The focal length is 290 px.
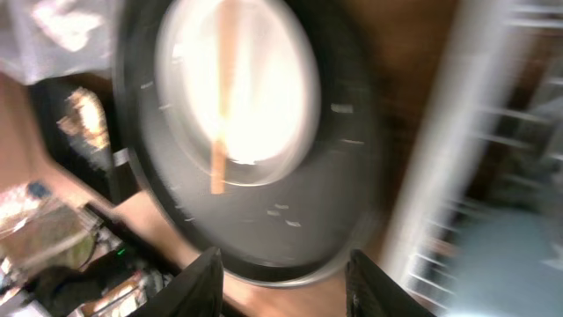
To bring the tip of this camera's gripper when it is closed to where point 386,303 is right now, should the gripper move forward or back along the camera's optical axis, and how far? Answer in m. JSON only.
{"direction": "back", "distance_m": 0.034}

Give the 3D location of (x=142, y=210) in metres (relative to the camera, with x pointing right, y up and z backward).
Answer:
(-0.236, -0.092, -0.494)

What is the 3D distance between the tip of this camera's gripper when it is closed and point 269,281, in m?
0.259

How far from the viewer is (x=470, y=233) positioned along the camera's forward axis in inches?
7.55

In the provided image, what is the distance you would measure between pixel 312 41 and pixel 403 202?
0.476 feet

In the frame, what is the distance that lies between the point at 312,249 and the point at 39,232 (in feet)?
9.174

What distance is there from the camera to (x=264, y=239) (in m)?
0.333

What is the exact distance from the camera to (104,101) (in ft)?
1.372

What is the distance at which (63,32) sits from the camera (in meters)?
0.376

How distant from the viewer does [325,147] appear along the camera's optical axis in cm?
24.8

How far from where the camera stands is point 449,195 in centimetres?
19.4

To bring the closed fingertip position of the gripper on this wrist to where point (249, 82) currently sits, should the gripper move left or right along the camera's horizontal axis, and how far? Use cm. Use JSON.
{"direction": "left", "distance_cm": 2.8}

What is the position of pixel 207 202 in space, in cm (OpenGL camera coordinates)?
(-9.4, -5.8, -37.6)

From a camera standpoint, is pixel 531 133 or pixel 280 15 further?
pixel 280 15

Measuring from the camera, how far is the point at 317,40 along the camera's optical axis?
22.0cm

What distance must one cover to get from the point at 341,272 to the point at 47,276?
1.501 ft

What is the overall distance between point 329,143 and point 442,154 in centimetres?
8.6

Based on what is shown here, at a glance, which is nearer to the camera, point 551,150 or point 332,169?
point 551,150

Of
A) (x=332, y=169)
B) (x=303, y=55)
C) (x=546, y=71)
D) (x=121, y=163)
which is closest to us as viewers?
(x=546, y=71)

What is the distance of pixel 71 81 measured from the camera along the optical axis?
0.482m

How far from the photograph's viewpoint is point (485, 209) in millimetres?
183

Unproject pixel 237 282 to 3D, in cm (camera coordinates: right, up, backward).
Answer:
(-5.8, -17.3, -39.7)

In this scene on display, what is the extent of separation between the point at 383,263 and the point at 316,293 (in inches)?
3.94

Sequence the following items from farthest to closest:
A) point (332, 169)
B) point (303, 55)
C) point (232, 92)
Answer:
1. point (232, 92)
2. point (332, 169)
3. point (303, 55)

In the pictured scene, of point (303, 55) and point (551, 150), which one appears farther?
point (303, 55)

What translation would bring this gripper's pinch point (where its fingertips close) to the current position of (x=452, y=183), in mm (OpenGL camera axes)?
(117, 18, -96)

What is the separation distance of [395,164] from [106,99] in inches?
16.11
